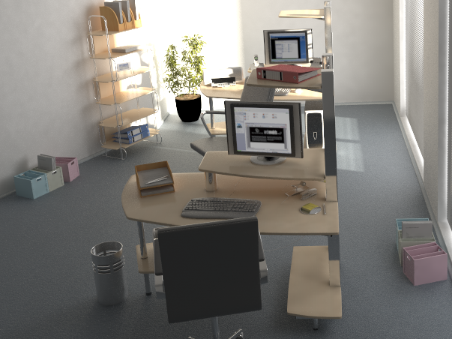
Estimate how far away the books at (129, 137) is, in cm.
747.1
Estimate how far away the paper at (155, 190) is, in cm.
452.9
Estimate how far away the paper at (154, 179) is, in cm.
451.6
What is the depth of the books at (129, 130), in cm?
746.2
